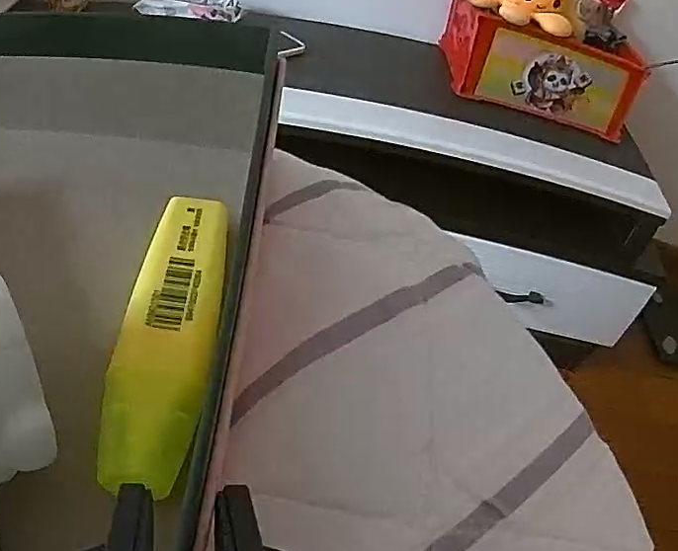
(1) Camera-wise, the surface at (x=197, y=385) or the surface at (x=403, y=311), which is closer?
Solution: the surface at (x=197, y=385)
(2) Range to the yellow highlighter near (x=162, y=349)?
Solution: 14 cm
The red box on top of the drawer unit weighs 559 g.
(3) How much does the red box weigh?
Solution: The red box weighs 559 g.
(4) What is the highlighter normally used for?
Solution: Marking important text
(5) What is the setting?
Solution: It looks like a room in a home, with a dark and white drawer unit and a wooden floor.
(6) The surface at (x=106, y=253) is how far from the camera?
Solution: 18 cm
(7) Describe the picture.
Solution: A yellow highlighter lies in a dark-rimmed tray near gripper fingers, beside a pale striped cloth and a drawer unit with a red box on top.
